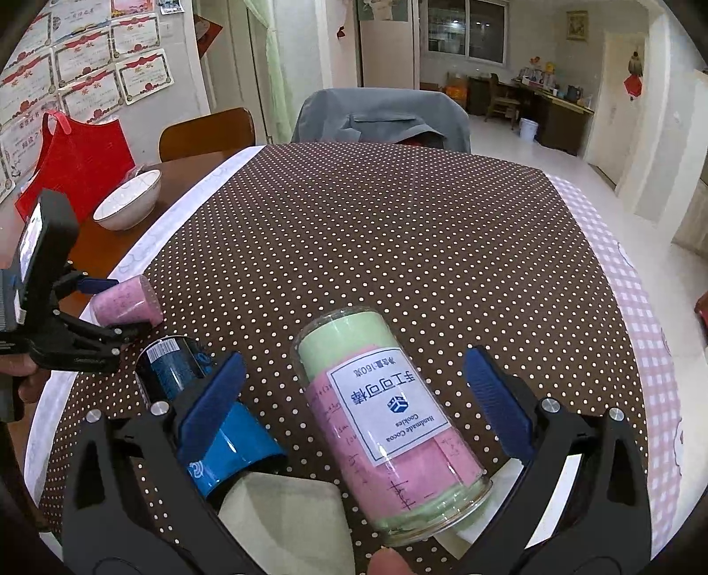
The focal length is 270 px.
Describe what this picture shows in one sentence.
Two dark grippers with blue pads reach over a table with a brown polka-dot cloth, where a clear pink and green jar with a white label lies near a blue can, inside a home.
Camera-to-spot at 157,307 range? Roughly is fine.
0.23 m
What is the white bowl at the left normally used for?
holding food
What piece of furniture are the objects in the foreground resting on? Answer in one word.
table
How far would I have to move to get from the dotted tablecloth at 398,248 to the spot at 157,307 in a straight line? Roughly is fine.
0.27 m
